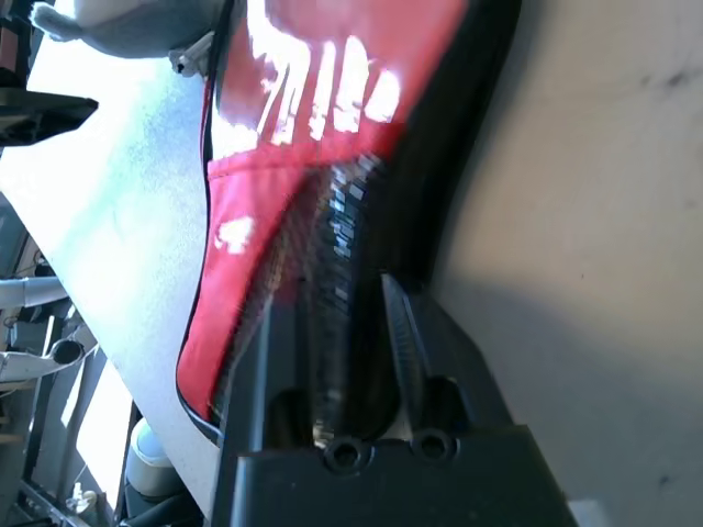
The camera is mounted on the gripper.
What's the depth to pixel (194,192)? Roughly 27.1 centimetres.
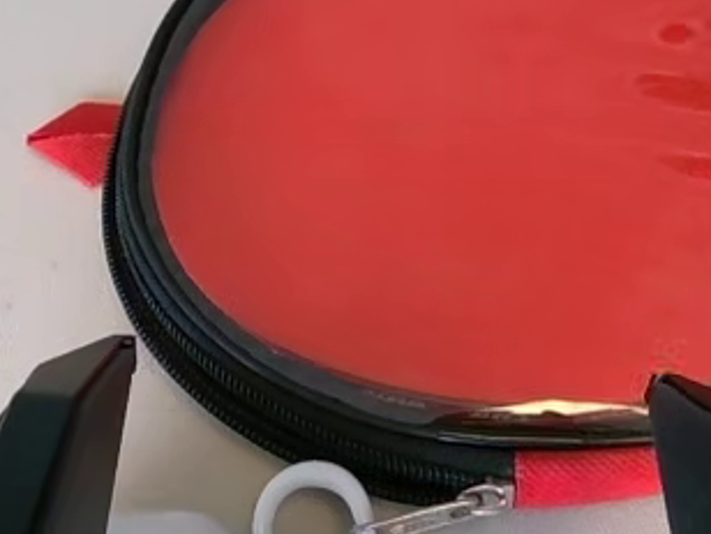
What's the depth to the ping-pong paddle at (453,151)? Roughly 23.2 centimetres.
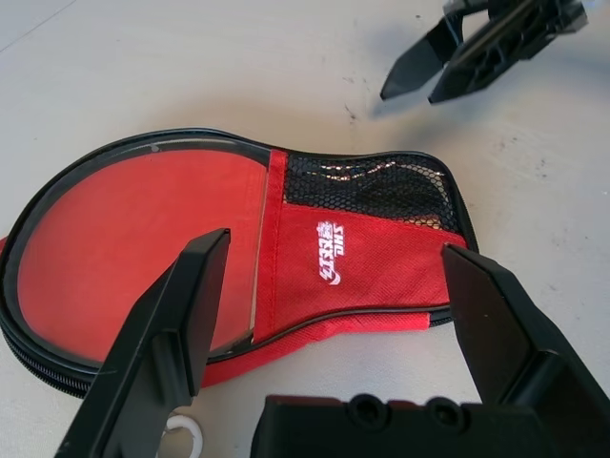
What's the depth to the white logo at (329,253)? Roughly 21.4 centimetres.
